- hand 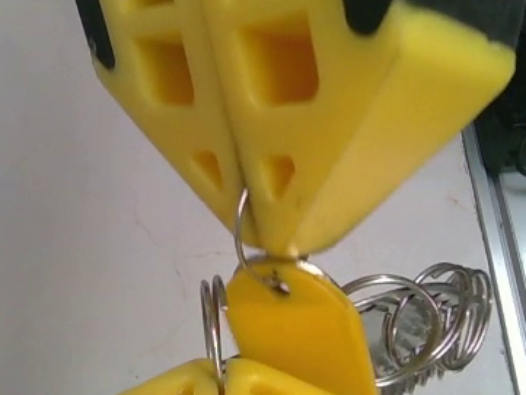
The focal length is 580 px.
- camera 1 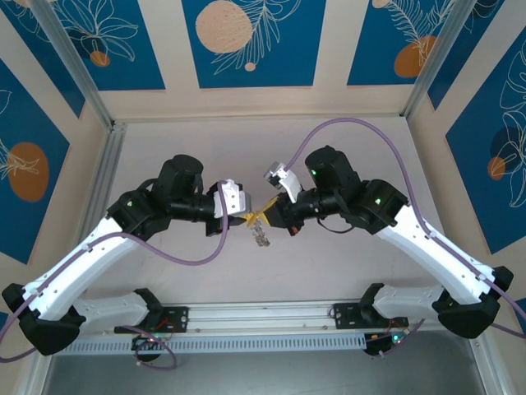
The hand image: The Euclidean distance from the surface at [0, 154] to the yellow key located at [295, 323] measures 517mm.
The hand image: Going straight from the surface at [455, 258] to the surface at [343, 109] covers 383mm.
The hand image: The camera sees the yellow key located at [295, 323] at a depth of 85mm.
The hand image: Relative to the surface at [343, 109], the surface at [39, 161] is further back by 455mm.
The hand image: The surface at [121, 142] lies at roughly 515mm from the camera.
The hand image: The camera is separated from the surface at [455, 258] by 420mm.
